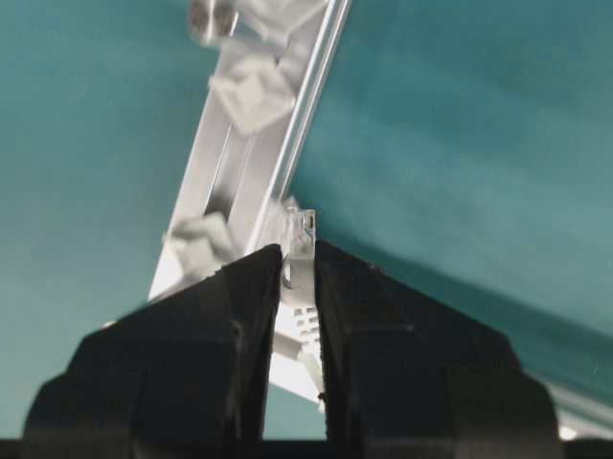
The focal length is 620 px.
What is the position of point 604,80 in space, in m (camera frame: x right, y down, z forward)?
(0.096, -0.050, 0.198)

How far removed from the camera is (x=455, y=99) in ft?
0.69

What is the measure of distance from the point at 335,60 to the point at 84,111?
102mm

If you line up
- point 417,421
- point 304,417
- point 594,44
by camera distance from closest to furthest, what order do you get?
point 417,421 → point 594,44 → point 304,417

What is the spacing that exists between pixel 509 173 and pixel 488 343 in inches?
5.26

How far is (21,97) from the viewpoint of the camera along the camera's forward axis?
0.25 meters

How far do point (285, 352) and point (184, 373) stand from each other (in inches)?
5.27

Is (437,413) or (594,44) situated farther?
(594,44)

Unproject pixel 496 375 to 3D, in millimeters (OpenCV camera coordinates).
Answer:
(24, 17, 78)

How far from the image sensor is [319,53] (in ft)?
0.63

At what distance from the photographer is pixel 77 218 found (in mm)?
253

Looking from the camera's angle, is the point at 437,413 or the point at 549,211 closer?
the point at 437,413

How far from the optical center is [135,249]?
249 mm

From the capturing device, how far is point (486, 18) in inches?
7.99

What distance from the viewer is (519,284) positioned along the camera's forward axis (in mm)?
214

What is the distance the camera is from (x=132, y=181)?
24.4cm

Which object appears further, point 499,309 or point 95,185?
point 95,185

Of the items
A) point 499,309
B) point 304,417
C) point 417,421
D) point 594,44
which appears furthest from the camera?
point 304,417

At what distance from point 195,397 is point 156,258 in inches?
7.07

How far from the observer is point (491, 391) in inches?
2.97

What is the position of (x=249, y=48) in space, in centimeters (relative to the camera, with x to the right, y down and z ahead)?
(-1.6, -5.6, 18.4)

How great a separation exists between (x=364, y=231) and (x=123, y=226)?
0.10 meters
